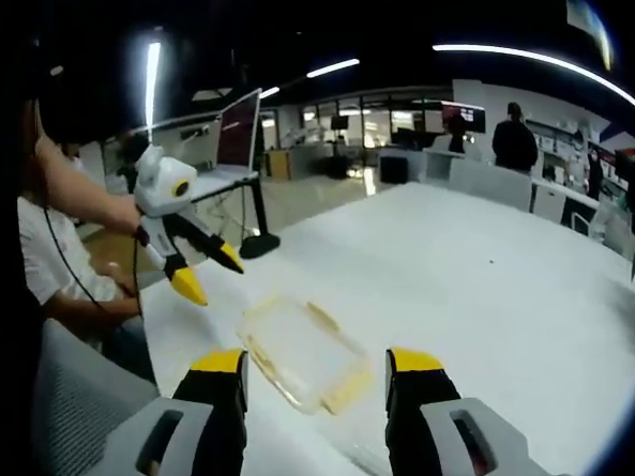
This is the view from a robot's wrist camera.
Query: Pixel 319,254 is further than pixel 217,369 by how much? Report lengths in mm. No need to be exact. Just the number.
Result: 400
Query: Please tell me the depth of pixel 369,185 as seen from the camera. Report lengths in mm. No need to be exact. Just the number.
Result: 3976
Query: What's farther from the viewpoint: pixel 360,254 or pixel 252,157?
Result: pixel 252,157
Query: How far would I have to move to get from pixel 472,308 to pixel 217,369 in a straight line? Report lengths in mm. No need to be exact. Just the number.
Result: 362
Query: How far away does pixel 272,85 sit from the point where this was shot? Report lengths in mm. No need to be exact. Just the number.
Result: 4368
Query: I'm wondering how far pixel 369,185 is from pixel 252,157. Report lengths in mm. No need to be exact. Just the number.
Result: 3691
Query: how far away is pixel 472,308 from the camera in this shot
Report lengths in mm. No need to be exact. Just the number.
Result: 287
